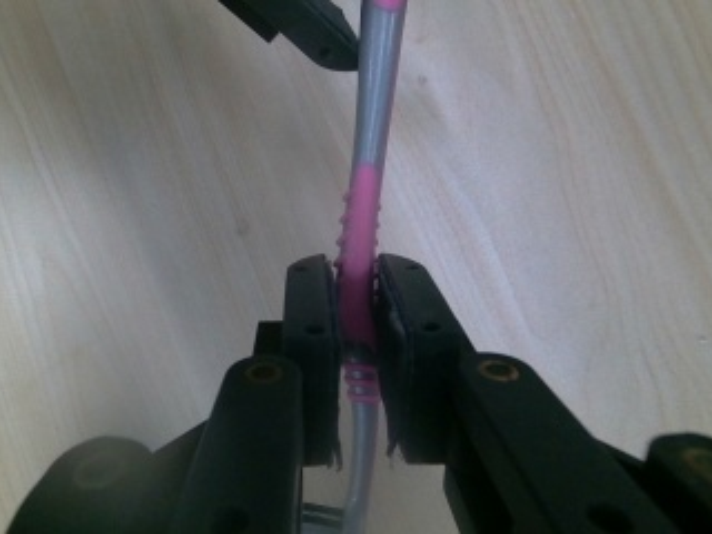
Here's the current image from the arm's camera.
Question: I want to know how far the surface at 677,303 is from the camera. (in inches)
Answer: Approx. 6.8 inches.

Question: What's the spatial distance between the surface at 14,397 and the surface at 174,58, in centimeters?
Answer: Approx. 15.2 centimeters.

